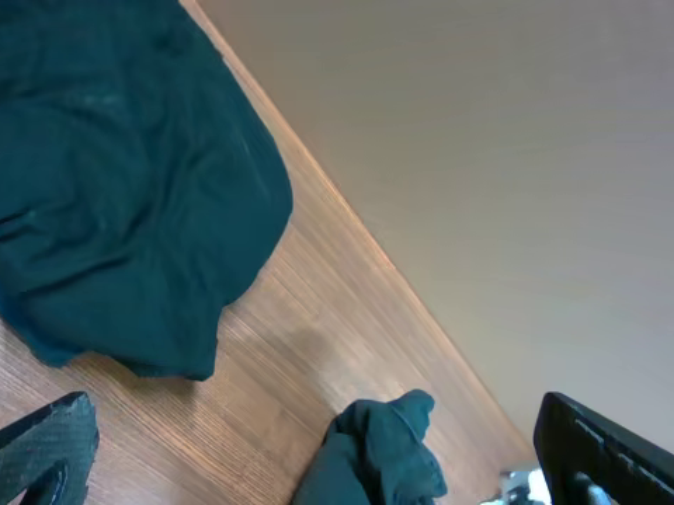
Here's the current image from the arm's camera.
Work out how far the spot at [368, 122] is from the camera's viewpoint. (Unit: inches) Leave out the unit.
21.3
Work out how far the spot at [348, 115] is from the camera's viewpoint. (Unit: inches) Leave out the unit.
21.5
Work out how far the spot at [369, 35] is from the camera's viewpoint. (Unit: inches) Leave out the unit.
18.5
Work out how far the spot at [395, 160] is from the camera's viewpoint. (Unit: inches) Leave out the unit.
22.1
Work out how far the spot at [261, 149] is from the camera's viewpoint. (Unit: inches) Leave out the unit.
18.2
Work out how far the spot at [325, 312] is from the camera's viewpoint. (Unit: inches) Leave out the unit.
22.4
